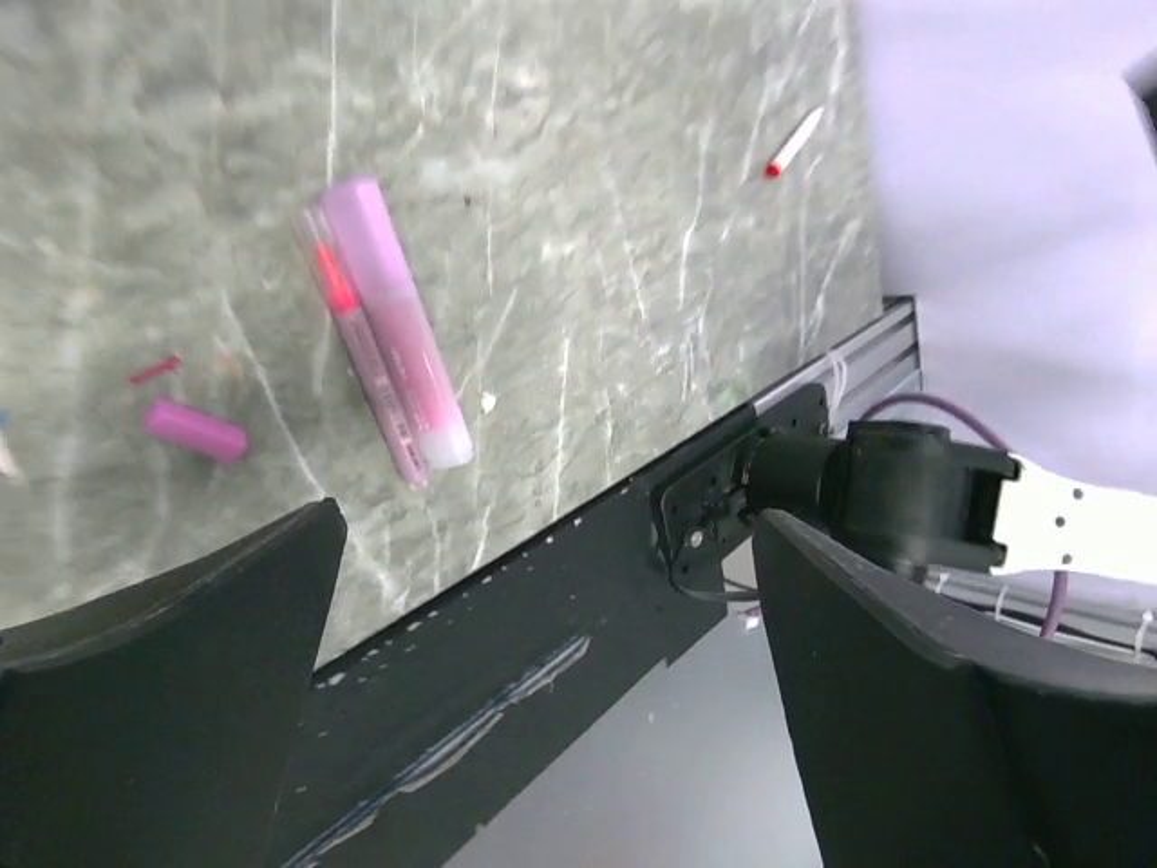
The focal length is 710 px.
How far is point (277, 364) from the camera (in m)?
0.26
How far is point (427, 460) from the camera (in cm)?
29.8
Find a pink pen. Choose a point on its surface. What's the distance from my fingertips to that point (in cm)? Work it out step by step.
Where the fingertips would meet: pixel (548, 522), depth ≈ 14.9 cm
Pink pen: pixel (358, 221), depth ≈ 25.9 cm
Ahead = object depth − fingertip depth = 25.9 − 14.9 = 11.0 cm
Right of the fingertips ≈ -7.4 cm
Down from the fingertips ≈ -9.7 cm
Total distance = √(ahead² + right² + down²) = √(11.0² + (-7.4)² + (-9.7)²) = 16.4 cm
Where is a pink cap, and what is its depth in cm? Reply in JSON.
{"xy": [174, 424], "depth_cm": 23.2}
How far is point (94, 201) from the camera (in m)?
0.22
